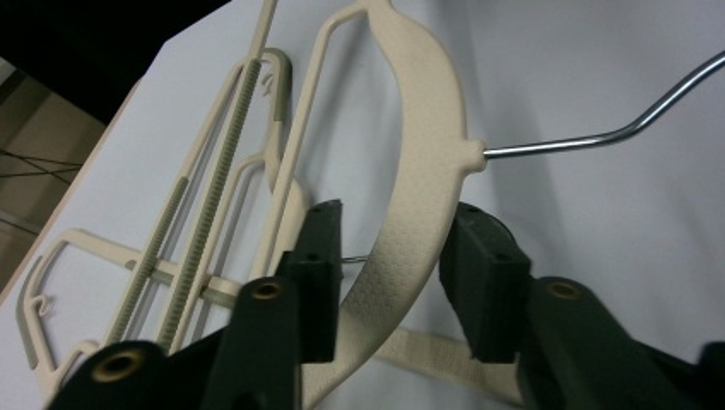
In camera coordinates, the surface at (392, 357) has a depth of 12.6 centimetres.
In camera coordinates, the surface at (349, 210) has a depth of 17.4 centimetres.
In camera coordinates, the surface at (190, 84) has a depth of 37.5 centimetres.
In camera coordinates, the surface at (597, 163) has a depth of 12.8 centimetres.
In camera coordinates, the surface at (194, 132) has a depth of 30.9 centimetres.
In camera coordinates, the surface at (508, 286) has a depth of 7.0 centimetres.
